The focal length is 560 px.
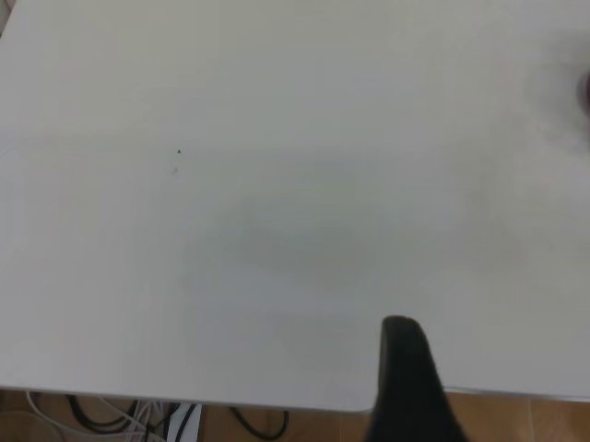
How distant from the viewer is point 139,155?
56.6 cm

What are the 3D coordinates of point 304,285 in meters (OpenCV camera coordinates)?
(0.003, 0.052, 0.505)

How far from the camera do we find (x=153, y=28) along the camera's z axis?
639mm

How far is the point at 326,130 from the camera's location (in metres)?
0.578

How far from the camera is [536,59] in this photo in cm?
61.5

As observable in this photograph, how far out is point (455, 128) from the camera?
1.894 ft

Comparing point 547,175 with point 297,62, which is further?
point 297,62

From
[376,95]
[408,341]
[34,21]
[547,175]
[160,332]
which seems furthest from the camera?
[34,21]

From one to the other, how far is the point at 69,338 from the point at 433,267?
0.324 metres

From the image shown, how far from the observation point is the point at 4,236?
0.529 m

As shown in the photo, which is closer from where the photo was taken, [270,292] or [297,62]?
[270,292]

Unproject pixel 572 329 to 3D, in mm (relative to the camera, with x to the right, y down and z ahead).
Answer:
(231, 87, 486)

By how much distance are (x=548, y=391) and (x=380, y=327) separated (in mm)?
143

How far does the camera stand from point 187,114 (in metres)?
0.587

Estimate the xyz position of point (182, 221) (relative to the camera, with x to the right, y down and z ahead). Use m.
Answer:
(-0.112, -0.006, 0.534)

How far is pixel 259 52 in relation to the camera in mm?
623

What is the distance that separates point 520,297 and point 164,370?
312 millimetres

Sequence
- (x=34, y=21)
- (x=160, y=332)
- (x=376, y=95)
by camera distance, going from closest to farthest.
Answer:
(x=160, y=332)
(x=376, y=95)
(x=34, y=21)

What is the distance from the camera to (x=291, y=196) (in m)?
0.545

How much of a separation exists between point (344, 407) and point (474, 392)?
108 millimetres

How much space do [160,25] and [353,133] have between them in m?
0.257

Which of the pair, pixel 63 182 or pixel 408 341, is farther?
pixel 63 182

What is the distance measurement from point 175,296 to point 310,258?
0.410 feet
